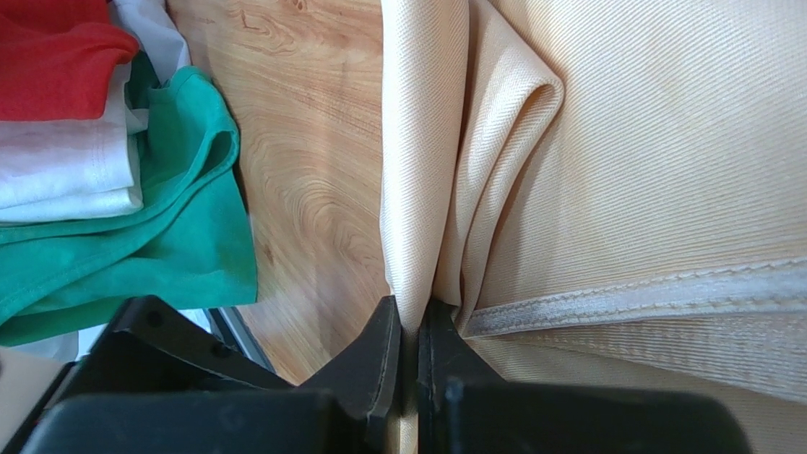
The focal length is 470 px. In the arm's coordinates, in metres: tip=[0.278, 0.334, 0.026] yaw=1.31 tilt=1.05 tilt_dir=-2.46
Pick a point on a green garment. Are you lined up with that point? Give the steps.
Green garment: at (63, 268)
Going straight down, the gripper lands at: (441, 299)
Gap right in the image ≈ -0.237 m
Gap up in the image ≈ -0.037 m (measured parallel to the ground, though from here the point appears above the landing spot)
Image right, in the arm's axes = (cos(yaw), sin(yaw)) = (cos(1.31), sin(1.31)) = (0.258, 0.966)
Image up, in the arm's axes = (-sin(yaw), cos(yaw)) = (-0.966, 0.258)
Move = gap right * image right + gap up * image up = -0.237 * (0.258, 0.966) + (-0.037) * (-0.966, 0.258) = (-0.025, -0.238) m
Goal = tip + move = (0.278, 0.334) + (-0.025, -0.238) = (0.253, 0.096) m
Length of the move = sqrt((-0.025)^2 + (-0.238)^2) = 0.239 m
Lined up (within 0.02 m)? 0.239 >= 0.02, so no
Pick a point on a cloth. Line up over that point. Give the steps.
Cloth: at (41, 48)
Going straight down, the gripper lands at: (441, 299)
Gap right in the image ≈ -0.262 m
Gap up in the image ≈ 0.093 m
Image right, in the arm's axes = (cos(yaw), sin(yaw)) = (cos(1.31), sin(1.31)) = (0.258, 0.966)
Image up, in the arm's axes = (-sin(yaw), cos(yaw)) = (-0.966, 0.258)
Move = gap right * image right + gap up * image up = -0.262 * (0.258, 0.966) + 0.093 * (-0.966, 0.258) = (-0.157, -0.229) m
Goal = tip + move = (0.278, 0.334) + (-0.157, -0.229) = (0.121, 0.105) m
Length of the move = sqrt((-0.157)^2 + (-0.229)^2) = 0.278 m
Lined up to begin with (within 0.02 m)? 0.278 >= 0.02, so no
